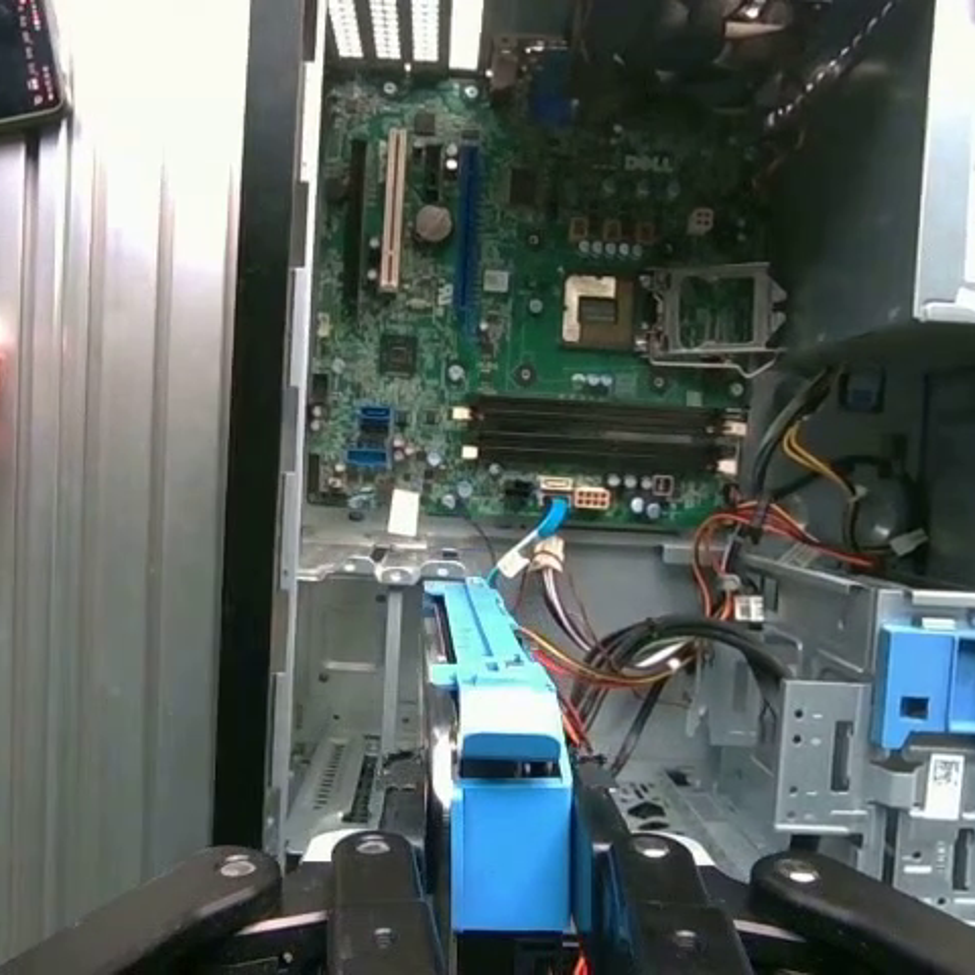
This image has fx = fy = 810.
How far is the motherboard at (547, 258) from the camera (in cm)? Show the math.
Physical size ≈ 24.7 cm
Opposite edges: (538, 511), (556, 53)
Size in pixels = √((556 - 538)² + (511 - 53)²) = 458 px
Distance from the camera = focal length · physical size / size in pixels = 810 · 24.7 / 458 = 43.7 cm
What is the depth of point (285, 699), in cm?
31.2
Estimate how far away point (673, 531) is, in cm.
47.2
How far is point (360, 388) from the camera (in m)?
0.46
